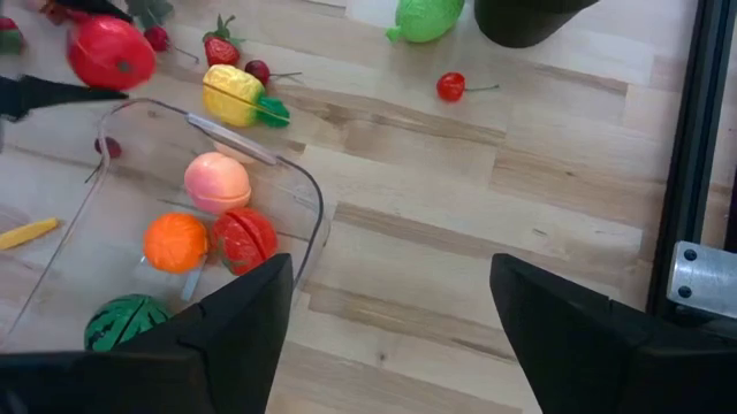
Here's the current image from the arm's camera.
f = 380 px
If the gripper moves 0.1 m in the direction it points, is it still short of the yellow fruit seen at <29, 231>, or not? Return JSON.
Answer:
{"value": true}
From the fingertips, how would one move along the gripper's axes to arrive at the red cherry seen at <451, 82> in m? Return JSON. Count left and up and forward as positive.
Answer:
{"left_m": -0.066, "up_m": 0.042, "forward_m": 0.256}
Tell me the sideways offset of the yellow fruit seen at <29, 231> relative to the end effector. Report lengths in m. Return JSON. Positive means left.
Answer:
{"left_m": 0.327}
